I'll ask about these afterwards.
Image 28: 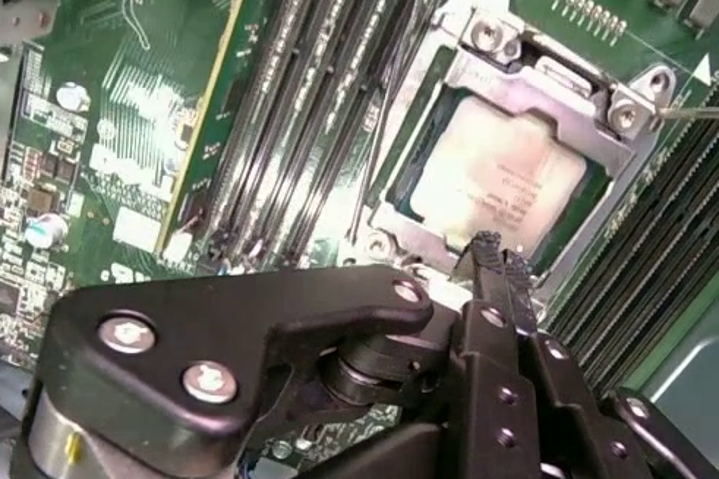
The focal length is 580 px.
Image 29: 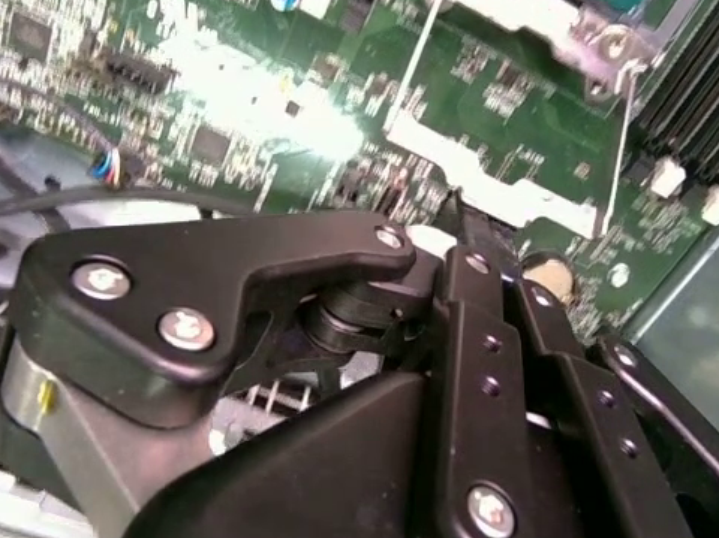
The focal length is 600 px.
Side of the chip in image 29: left.
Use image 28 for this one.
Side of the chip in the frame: right.
